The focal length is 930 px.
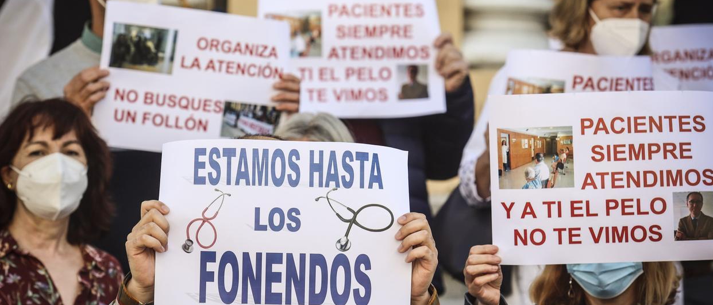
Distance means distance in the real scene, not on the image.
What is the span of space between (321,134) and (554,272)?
3.65 ft

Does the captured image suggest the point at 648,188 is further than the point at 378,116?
No

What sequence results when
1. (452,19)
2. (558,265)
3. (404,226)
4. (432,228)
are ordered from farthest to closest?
(452,19), (432,228), (558,265), (404,226)

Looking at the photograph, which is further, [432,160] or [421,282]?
[432,160]

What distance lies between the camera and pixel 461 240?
4.14m

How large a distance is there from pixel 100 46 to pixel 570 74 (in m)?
2.20

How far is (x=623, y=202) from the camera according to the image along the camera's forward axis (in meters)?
3.22

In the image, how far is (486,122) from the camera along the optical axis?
440 cm

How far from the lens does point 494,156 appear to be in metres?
3.21

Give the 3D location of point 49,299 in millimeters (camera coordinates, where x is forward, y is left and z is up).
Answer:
(3632, 1195, -573)

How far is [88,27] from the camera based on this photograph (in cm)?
454

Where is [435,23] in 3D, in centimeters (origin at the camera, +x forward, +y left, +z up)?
(471, -40, 65)

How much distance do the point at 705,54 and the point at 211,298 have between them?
334cm

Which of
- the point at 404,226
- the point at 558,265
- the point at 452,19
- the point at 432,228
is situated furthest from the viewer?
the point at 452,19

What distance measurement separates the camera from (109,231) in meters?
4.35

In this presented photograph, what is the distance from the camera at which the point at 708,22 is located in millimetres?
6279

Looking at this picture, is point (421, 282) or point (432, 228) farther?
point (432, 228)

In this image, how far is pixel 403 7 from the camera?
4.70m

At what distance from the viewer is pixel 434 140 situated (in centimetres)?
481

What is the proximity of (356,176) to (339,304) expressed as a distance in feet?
1.34

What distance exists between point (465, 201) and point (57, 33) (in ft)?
8.67

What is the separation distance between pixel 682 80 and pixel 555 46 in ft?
2.45

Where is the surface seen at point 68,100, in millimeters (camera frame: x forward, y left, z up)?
(4084, 1263, 229)
